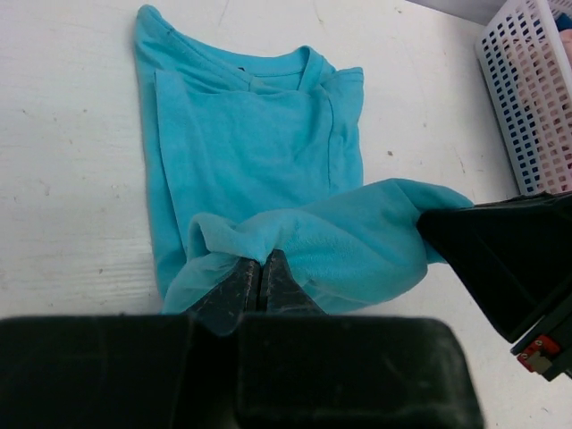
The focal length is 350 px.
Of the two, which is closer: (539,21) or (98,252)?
(98,252)

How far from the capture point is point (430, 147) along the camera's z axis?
0.405 m

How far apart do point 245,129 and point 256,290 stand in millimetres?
224

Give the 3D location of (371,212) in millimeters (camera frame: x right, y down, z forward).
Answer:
(52, -3, 200)

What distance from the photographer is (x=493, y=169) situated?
445 millimetres

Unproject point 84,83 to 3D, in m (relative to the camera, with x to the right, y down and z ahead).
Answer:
(-0.147, -0.102, 0.263)

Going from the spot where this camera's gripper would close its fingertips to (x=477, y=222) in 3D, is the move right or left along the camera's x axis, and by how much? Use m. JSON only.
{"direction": "right", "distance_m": 0.106}

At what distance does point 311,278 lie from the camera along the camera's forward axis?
0.535ft

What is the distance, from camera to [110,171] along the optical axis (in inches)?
10.06

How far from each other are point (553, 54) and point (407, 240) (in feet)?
1.122

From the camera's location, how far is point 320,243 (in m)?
0.166

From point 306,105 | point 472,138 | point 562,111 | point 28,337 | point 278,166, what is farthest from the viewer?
point 472,138

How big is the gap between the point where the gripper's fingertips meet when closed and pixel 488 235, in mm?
113

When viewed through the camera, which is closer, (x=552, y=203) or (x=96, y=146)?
(x=552, y=203)

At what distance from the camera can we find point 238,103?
0.987 feet

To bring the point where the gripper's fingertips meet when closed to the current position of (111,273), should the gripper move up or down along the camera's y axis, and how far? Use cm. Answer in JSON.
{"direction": "down", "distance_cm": 2.1}

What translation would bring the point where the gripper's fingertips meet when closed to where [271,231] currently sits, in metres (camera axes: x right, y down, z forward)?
(0.002, -0.011, 0.002)

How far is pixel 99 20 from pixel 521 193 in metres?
0.495

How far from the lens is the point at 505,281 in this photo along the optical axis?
0.162 meters

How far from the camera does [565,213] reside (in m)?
0.135

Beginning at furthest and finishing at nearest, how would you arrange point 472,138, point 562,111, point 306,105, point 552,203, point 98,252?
point 472,138 → point 562,111 → point 306,105 → point 98,252 → point 552,203

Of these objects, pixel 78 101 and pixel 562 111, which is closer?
pixel 78 101

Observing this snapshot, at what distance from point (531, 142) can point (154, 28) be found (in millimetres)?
431

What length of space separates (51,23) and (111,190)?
13.7cm

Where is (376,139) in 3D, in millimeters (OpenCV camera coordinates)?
(104, -83, 373)

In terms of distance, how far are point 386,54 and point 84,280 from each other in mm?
392

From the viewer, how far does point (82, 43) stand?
10.59 inches
